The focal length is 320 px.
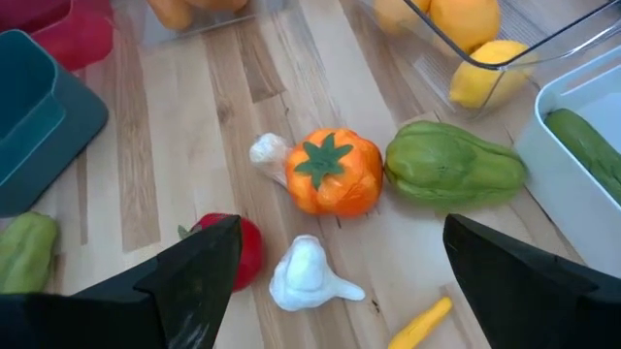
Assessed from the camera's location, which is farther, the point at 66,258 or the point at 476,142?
the point at 66,258

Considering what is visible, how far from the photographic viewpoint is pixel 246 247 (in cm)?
24.9

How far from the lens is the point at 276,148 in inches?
11.36

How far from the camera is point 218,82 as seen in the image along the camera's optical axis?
376 mm

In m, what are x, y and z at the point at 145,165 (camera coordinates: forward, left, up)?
(0.362, 0.195, 0.014)

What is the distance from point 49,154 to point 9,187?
0.051m

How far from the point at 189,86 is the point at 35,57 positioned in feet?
0.691

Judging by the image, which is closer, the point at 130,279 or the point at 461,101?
the point at 130,279

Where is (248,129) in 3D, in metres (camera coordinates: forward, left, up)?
(0.344, 0.071, 0.052)

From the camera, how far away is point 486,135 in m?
0.282

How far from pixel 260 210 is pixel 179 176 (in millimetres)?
108

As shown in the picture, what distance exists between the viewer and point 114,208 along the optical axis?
1.156 ft

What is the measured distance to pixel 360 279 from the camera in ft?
0.882

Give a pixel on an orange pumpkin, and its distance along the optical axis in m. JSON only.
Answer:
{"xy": [334, 174], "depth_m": 0.236}

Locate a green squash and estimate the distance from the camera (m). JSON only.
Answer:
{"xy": [454, 166], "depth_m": 0.227}

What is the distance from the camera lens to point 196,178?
340 millimetres

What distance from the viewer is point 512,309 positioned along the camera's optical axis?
75 millimetres

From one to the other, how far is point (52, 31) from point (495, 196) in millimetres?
515

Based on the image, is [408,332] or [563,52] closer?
[563,52]
